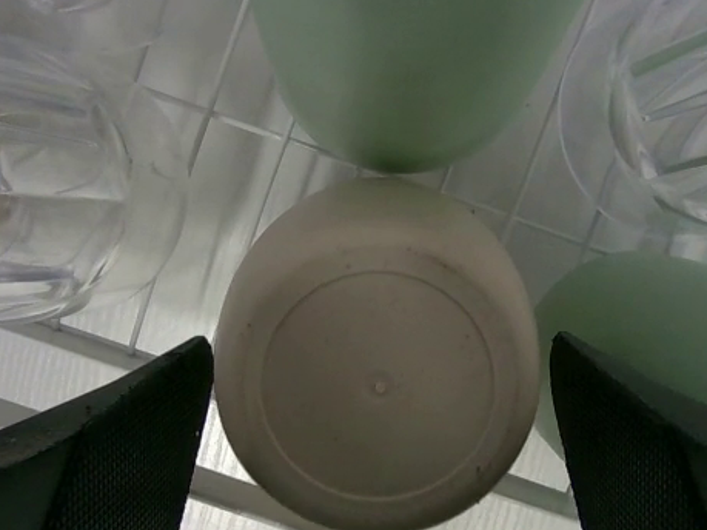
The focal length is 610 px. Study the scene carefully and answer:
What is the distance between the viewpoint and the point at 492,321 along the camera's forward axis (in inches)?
3.92

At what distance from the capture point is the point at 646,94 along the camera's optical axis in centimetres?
14.5

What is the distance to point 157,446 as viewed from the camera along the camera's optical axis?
11.9 cm

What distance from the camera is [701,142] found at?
0.13 metres

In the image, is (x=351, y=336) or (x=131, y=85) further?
(x=131, y=85)

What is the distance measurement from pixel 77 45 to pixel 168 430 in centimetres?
18.2

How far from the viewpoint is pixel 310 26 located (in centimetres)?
9.9

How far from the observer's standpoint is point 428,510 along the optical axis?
0.339 feet

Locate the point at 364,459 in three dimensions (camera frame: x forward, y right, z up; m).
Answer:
(0.102, 0.002, -0.033)

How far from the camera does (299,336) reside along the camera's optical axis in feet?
0.33

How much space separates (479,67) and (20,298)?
119 mm

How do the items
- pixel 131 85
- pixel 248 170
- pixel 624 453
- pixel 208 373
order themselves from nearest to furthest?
pixel 624 453
pixel 208 373
pixel 131 85
pixel 248 170

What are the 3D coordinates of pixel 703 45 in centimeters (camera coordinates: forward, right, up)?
(12.2, 7.3, 4.6)

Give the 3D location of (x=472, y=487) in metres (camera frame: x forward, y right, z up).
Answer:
(0.103, 0.021, -0.039)

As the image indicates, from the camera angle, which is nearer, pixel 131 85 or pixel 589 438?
pixel 589 438

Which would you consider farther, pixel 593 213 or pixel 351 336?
pixel 593 213

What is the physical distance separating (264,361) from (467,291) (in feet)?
0.12

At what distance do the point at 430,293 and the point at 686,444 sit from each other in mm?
43

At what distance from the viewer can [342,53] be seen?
10.2cm

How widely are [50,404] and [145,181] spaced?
0.419ft

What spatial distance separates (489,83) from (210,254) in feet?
0.53

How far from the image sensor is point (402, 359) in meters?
0.10

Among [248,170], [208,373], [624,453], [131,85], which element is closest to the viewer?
[624,453]
